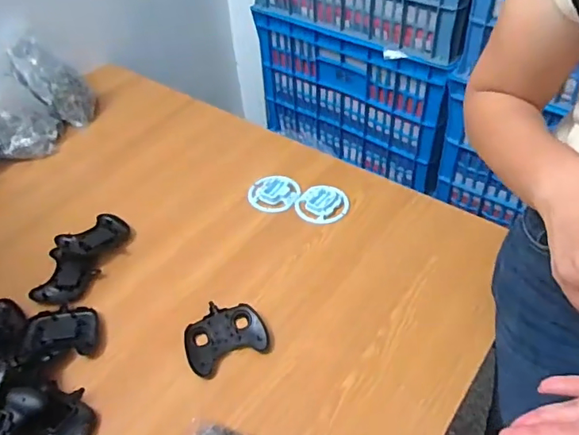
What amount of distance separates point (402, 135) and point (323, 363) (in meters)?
0.841

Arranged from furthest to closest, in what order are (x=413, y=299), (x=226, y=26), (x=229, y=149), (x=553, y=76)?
1. (x=226, y=26)
2. (x=229, y=149)
3. (x=413, y=299)
4. (x=553, y=76)

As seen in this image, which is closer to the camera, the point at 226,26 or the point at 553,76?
the point at 553,76

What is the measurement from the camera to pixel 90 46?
5.989 feet

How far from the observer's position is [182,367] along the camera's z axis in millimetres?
789

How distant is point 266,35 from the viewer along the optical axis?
1.572 metres

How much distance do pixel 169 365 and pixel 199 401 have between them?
3.57 inches

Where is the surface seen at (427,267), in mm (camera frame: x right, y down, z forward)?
(241, 87, 874)

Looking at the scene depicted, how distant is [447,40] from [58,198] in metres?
0.950

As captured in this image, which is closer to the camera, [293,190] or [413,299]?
[413,299]

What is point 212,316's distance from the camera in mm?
838

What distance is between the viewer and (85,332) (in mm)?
858

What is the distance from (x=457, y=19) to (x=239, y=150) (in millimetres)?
566

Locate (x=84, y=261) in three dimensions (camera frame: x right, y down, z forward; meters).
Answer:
(-0.398, 0.085, 0.968)

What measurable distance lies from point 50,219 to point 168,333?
1.427 feet

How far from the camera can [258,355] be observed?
0.795m

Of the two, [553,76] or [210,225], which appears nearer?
[553,76]

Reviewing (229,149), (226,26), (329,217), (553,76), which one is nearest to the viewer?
(553,76)

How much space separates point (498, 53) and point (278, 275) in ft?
1.734

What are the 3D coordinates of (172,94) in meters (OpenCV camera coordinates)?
(-0.349, -0.366, 1.489)

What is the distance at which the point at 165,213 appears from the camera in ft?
3.513

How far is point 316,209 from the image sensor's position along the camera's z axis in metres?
1.008

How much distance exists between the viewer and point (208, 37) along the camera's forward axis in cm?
206.6
